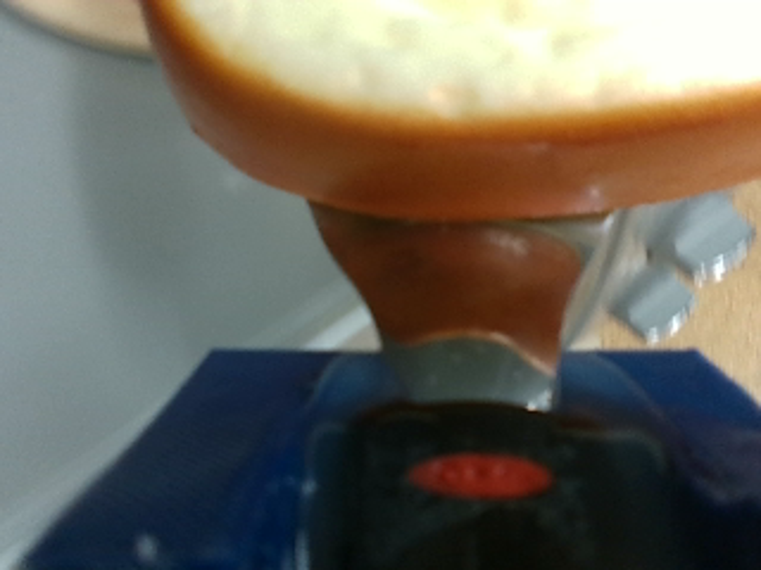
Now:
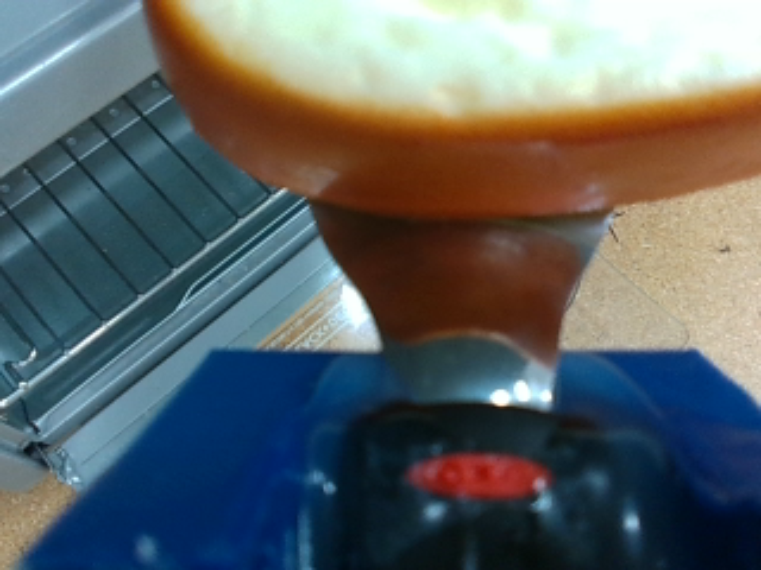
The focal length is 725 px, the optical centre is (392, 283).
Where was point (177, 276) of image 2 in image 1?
out of view
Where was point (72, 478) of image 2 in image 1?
out of view
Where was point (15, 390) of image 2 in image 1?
out of view
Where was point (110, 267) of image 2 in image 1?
out of view
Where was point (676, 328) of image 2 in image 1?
out of view
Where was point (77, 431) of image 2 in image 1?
out of view
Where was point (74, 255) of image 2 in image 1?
out of view
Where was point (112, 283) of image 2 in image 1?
out of view
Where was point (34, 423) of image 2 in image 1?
out of view
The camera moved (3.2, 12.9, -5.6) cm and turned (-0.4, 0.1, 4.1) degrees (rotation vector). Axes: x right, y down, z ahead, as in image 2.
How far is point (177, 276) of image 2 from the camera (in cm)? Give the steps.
Same point in image 1: out of view, so can't triangulate
Depth by eye ≈ 31.7 cm
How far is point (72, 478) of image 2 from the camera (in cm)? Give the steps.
Same point in image 1: out of view, so can't triangulate
Depth by eye ≈ 34.0 cm
